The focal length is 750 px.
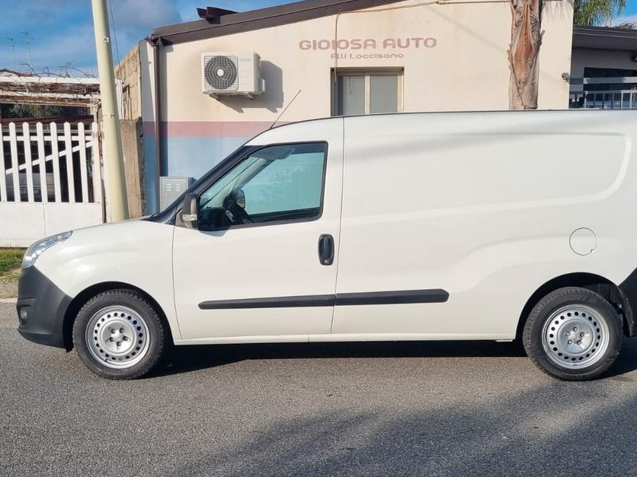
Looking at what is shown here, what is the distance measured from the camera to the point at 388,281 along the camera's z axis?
5.49 metres

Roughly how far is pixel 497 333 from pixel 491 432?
4.06 ft

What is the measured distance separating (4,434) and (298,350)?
262cm

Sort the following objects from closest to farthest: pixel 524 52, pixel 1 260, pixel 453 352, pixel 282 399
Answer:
pixel 282 399 → pixel 453 352 → pixel 524 52 → pixel 1 260

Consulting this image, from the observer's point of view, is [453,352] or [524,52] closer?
[453,352]

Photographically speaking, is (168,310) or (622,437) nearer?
(622,437)

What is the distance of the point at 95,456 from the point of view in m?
4.18

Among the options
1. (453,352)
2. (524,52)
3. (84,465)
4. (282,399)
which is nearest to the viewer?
(84,465)

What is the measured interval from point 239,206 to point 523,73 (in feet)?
15.7

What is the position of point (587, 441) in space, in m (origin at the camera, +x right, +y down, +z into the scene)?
(1.56, 1.18, 4.31)

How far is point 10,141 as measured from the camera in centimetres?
1111

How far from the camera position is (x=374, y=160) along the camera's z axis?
5.51 metres

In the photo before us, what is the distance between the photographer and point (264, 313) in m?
5.52

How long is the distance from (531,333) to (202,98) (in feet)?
25.1

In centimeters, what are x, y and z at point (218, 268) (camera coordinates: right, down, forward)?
(-73, 22, 549)

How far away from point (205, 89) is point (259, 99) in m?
0.87

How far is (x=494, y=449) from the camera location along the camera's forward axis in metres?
4.21

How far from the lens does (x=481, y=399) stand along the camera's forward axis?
5123 mm

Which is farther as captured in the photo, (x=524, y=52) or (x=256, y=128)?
(x=256, y=128)

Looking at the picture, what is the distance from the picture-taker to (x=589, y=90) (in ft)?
39.2

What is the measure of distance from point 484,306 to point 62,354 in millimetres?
3581

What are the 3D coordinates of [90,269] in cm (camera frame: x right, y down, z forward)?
(-166, 23, 548)

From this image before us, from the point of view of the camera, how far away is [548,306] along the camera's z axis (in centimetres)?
549
